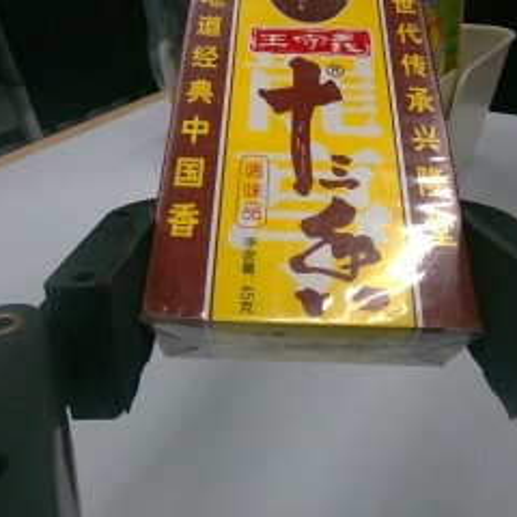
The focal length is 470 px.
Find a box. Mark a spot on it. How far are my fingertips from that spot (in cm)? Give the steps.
Where the fingertips would meet: pixel (296, 238), depth ≈ 10.8 cm
Box: pixel (309, 263), depth ≈ 7.6 cm
Ahead = object depth - fingertip depth = 7.6 - 10.8 = -3.2 cm
Right of the fingertips ≈ 0.1 cm
Down from the fingertips ≈ 0.5 cm
Total distance = √(ahead² + right² + down²) = √((-3.2)² + 0.1² + 0.5²) = 3.2 cm
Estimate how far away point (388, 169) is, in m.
0.086
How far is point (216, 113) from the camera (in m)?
0.090
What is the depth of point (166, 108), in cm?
51.0
